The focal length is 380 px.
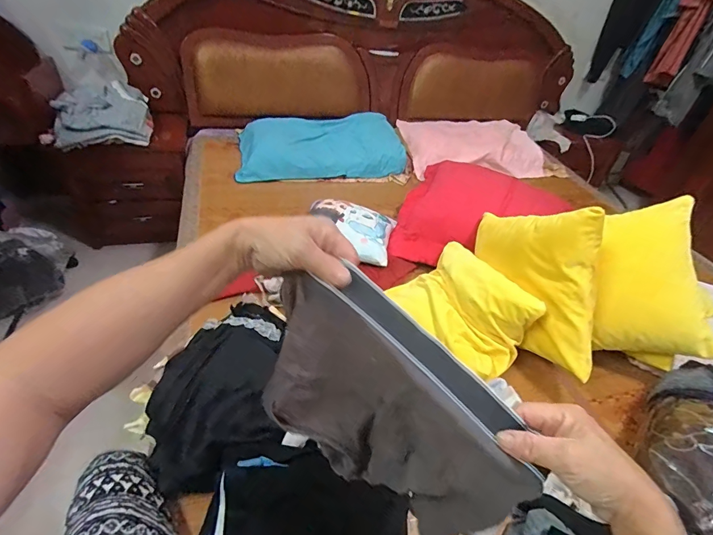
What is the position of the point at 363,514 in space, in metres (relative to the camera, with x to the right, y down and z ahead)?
(0.011, 0.403, 0.615)

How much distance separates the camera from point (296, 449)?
2.198ft

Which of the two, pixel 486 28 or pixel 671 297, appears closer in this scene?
pixel 671 297

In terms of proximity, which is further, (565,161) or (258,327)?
(565,161)

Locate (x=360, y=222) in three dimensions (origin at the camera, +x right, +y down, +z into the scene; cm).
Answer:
(1.2, -13.5, 111.9)

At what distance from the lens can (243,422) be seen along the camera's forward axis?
2.134 ft

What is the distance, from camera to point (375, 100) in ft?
5.899

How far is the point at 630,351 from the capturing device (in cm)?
88.7

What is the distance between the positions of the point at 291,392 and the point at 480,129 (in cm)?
170.7

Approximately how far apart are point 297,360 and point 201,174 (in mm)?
1236

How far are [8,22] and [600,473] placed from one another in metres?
2.179

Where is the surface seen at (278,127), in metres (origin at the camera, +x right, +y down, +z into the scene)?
(-0.333, -0.600, 1.611)

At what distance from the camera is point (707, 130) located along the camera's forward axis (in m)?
2.031

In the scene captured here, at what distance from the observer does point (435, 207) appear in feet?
3.902

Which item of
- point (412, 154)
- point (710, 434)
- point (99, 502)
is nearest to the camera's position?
point (99, 502)

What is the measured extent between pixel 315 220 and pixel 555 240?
0.609m

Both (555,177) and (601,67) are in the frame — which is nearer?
(555,177)

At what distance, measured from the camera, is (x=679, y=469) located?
59.8 centimetres

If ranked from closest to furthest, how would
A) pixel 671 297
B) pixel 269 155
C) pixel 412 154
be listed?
pixel 671 297 < pixel 269 155 < pixel 412 154

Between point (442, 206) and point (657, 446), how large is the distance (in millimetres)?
771

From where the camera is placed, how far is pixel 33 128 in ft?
4.932

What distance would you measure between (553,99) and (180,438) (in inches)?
90.83

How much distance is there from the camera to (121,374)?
32.2 centimetres
